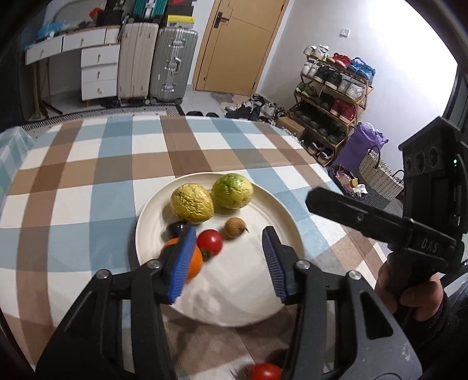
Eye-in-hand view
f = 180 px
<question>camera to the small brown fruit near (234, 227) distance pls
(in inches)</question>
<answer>Looks like 8.1 inches.</answer>
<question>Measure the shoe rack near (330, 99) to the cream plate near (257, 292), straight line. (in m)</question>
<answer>approx 1.676 meters</answer>
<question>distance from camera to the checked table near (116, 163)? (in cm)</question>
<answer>Depth: 25.0 centimeters.</answer>
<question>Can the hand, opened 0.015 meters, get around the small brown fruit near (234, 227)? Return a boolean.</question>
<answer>false</answer>
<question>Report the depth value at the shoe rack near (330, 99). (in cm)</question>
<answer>Looks like 130.2 centimeters.</answer>
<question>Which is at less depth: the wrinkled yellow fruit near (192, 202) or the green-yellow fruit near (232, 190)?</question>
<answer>The wrinkled yellow fruit.</answer>
